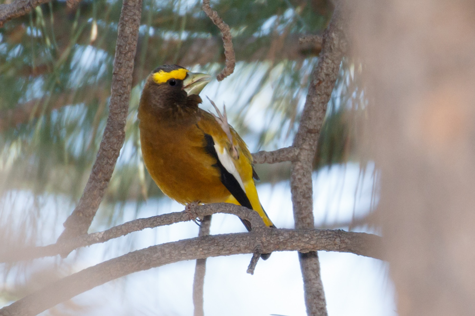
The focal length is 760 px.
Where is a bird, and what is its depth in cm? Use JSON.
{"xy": [194, 145], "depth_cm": 54.2}
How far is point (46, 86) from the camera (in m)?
0.471
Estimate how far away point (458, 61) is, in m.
0.278
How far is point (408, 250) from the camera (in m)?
0.279
